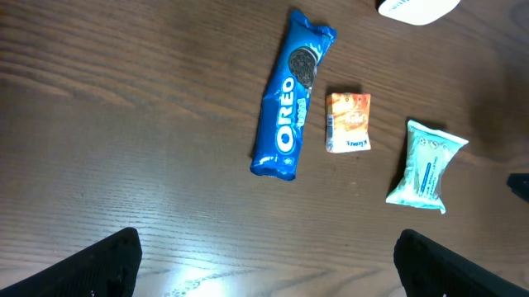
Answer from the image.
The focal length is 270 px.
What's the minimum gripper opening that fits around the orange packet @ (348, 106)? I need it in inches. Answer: 2.0 inches
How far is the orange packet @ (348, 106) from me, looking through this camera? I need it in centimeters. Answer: 33.1 centimeters
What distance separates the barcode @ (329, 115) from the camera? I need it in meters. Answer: 0.337 meters
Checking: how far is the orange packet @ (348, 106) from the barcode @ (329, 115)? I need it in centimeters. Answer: 2.6 centimeters
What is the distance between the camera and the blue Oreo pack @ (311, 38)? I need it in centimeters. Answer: 31.2 centimeters
